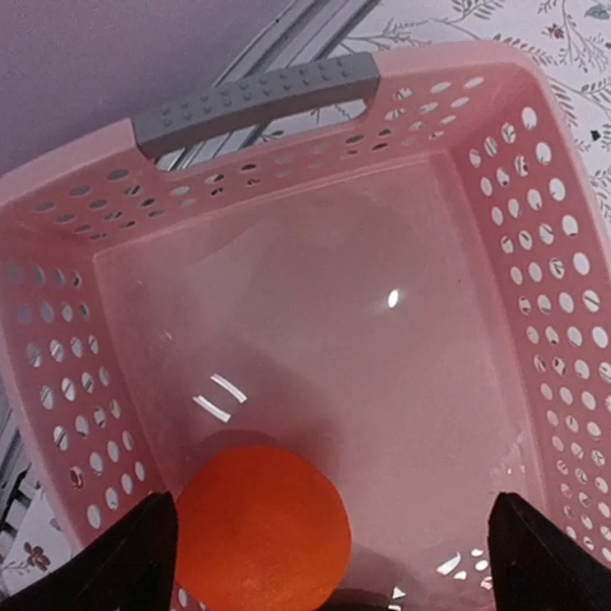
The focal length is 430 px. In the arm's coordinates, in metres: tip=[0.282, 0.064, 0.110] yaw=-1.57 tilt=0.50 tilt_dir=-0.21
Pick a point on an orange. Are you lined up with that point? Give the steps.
Orange: at (264, 528)
Going straight down, the gripper lands at: (308, 419)
Error right in the picture ~ -0.020 m
Error up in the picture ~ -0.025 m
Picture right, in the arm's axes = (cos(yaw), sin(yaw)) = (cos(-1.57), sin(-1.57)) = (0.001, -1.000)
Picture up, in the arm's axes = (-sin(yaw), cos(yaw)) = (1.000, 0.001)
Move = error right * picture right + error up * picture up = -0.020 * (0.001, -1.000) + (-0.025) * (1.000, 0.001) = (-0.025, 0.020) m
Target = tip + move = (0.282, 0.064) + (-0.025, 0.020) = (0.257, 0.084) m
Distance to move = sqrt((-0.025)**2 + 0.020**2) = 0.032 m
Lined up (within 0.02 m)? 0.032 >= 0.02, so no
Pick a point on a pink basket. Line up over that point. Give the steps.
Pink basket: at (379, 293)
Going straight down, the gripper lands at: (308, 419)
Error right in the picture ~ 0.034 m
Error up in the picture ~ 0.060 m
Picture right, in the arm's axes = (cos(yaw), sin(yaw)) = (cos(-1.57), sin(-1.57)) = (0.001, -1.000)
Picture up, in the arm's axes = (-sin(yaw), cos(yaw)) = (1.000, 0.001)
Move = error right * picture right + error up * picture up = 0.034 * (0.001, -1.000) + 0.060 * (1.000, 0.001) = (0.060, -0.034) m
Target = tip + move = (0.282, 0.064) + (0.060, -0.034) = (0.342, 0.030) m
Distance to move = sqrt(0.060**2 + (-0.034)**2) = 0.069 m
Already lined up (within 0.02 m)? 0.069 >= 0.02, so no
